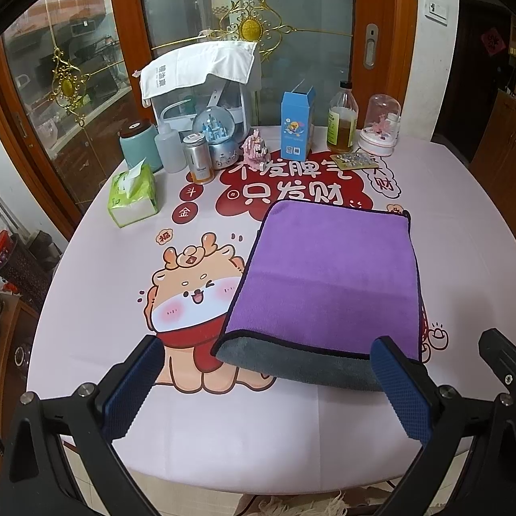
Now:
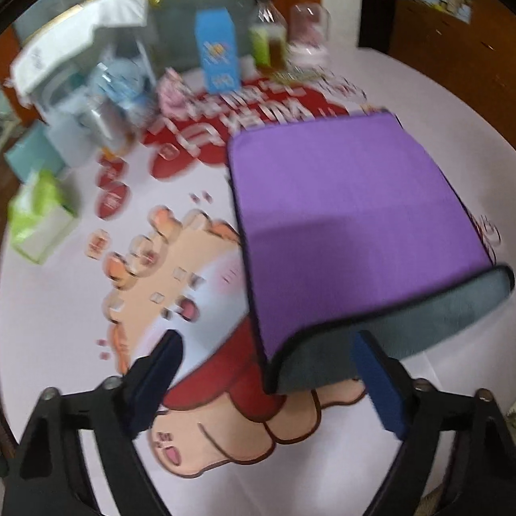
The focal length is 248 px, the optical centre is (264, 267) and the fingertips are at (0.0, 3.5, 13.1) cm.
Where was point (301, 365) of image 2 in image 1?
[234, 348]
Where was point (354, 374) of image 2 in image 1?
[260, 369]
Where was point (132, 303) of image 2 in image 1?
[169, 279]
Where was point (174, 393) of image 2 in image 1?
[168, 334]
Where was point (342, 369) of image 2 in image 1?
[253, 363]
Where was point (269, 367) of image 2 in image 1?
[218, 341]
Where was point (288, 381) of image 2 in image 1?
[222, 352]
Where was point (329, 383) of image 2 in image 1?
[244, 367]
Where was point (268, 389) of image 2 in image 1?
[212, 353]
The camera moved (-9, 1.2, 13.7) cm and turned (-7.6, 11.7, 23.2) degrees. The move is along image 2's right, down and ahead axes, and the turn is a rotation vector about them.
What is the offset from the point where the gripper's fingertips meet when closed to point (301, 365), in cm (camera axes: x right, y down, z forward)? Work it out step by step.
Match in image 1: (234, 348)
Lens distortion: small
Without the rotation = (234, 348) rotated by (7.6, -11.7, -23.2) degrees = (212, 331)
Parallax in x = 212 − 301 = -89 px
Pixels from centre = 212 − 264 = -52 px
Depth = (focal length × move right − pixels from centre × move ahead) / parallax = (248 × (-9) − (-52) × 13.7) / (-89) = (-2232 − (-712.4)) / (-89) = -1519.6 / (-89) = 17.1 cm
Right of the camera ≈ 2.7 cm
Down from the camera ≈ 7.2 cm
From the fingertips = (right, down, depth) − fingertips = (2.7, 7.2, 17.1) − (0.0, 3.5, 13.1) = (2.7, 3.7, 4.0) cm
If I closed now, would that point be between the fingertips? no
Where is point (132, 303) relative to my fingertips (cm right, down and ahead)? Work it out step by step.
Match in image 1: (169, 279)
Lens distortion: too large to triangulate
Depth ≈ 22.0 cm
Right of the camera ≈ -13.2 cm
Down from the camera ≈ 3.6 cm
From the fingertips = (right, down, depth) − fingertips = (-13.2, 3.6, 22.0) − (0.0, 3.5, 13.1) = (-13.2, 0.1, 8.9) cm
If I closed now, would that point be between the fingertips? no
